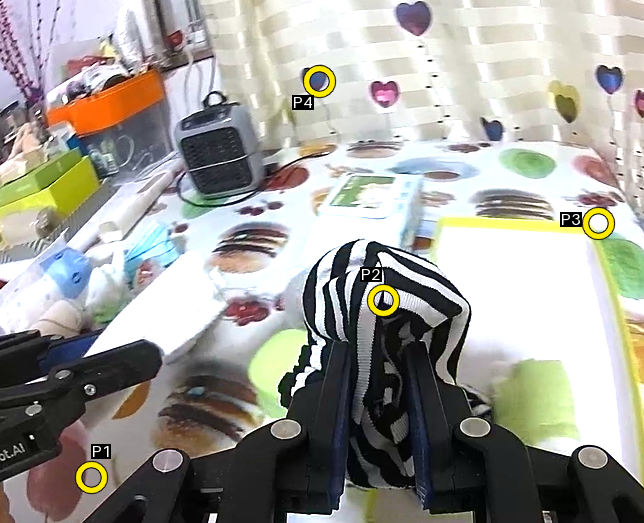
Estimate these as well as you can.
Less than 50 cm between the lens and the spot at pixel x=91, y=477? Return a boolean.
True
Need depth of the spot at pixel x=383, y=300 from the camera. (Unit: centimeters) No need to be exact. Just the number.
11
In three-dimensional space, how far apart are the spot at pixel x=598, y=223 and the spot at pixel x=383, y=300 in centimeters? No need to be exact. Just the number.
37
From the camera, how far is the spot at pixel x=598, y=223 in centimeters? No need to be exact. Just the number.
34
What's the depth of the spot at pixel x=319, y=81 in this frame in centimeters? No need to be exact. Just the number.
62
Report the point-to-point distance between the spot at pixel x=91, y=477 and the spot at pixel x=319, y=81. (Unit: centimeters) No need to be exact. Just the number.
64
